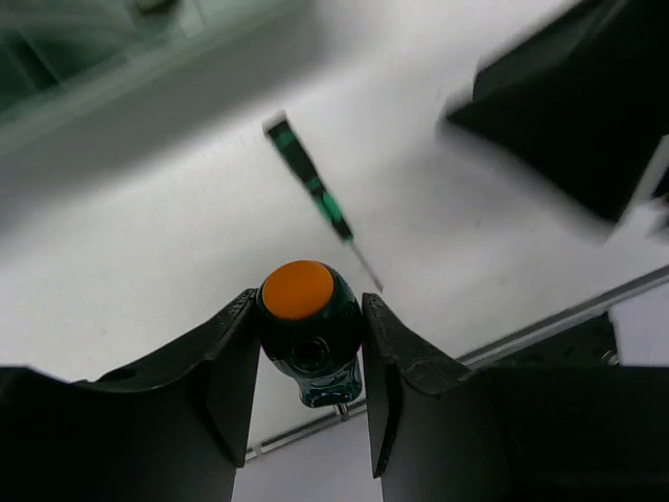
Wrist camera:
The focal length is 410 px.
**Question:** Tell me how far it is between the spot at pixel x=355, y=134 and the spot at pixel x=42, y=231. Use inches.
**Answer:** Roughly 8.7 inches.

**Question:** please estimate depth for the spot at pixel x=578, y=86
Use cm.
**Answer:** It's about 11.5 centimetres away.

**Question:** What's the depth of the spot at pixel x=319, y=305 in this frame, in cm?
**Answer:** 12.6 centimetres from the camera.

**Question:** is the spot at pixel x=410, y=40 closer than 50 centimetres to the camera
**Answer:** yep

